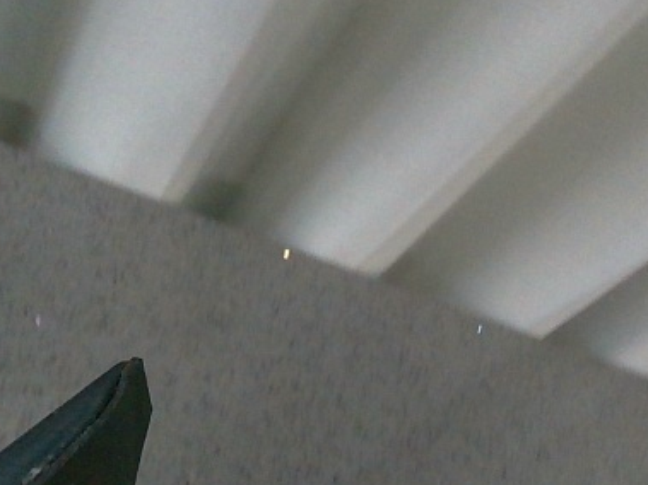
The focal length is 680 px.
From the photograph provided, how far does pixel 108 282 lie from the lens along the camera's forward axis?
351 millimetres

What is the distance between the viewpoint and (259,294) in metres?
0.402

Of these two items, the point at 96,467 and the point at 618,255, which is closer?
the point at 96,467

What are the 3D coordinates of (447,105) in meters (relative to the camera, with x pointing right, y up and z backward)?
(0.065, 0.072, -0.356)

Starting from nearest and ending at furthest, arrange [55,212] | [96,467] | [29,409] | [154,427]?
[96,467] < [29,409] < [154,427] < [55,212]

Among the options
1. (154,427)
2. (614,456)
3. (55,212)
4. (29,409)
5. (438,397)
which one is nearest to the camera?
(29,409)

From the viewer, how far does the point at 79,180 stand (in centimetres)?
38.2

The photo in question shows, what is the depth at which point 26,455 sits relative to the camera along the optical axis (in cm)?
7.7

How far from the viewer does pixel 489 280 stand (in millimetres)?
503

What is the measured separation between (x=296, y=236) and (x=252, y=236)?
0.034m

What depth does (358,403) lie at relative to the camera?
15.35 inches

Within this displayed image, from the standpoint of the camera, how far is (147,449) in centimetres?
30.8

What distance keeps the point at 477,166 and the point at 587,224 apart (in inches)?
4.16

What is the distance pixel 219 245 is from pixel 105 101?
4.08 inches

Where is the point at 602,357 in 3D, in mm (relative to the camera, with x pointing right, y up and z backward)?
(237, -98, -566)

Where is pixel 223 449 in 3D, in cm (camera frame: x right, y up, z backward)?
(-4.8, -9.9, -32.8)

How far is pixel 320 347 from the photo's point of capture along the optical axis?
40.1 cm

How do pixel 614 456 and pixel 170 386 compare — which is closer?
pixel 170 386

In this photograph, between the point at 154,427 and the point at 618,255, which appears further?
the point at 618,255

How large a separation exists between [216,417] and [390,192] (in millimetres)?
161

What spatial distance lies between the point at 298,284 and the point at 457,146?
13.0 centimetres

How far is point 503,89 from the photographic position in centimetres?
34.0

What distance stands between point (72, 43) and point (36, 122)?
64 mm
